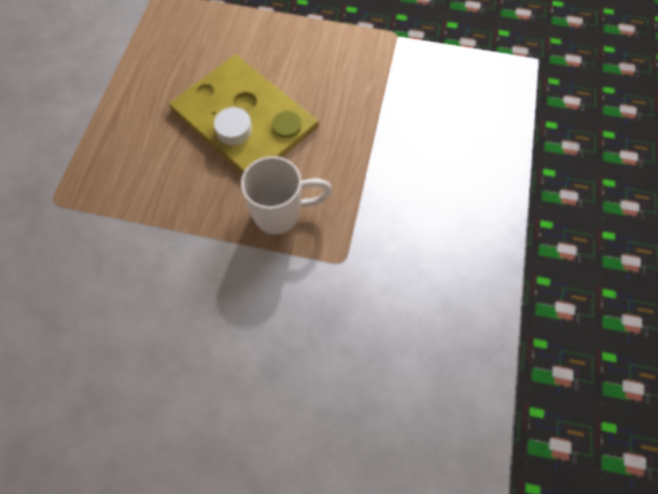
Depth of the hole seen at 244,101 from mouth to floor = 0.010 m
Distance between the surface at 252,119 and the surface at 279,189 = 0.123 m
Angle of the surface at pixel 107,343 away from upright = 90 deg
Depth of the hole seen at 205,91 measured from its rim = 0.007 m
